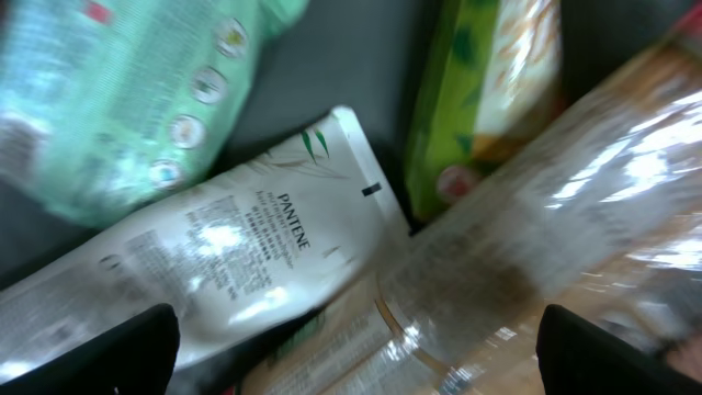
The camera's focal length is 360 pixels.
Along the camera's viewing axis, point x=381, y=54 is 15 cm out.
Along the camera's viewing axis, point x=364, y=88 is 16 cm out.
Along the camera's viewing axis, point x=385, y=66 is 16 cm out.
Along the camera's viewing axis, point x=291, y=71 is 15 cm out.
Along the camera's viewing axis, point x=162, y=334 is 9 cm out.
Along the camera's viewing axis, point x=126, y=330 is 8 cm out.
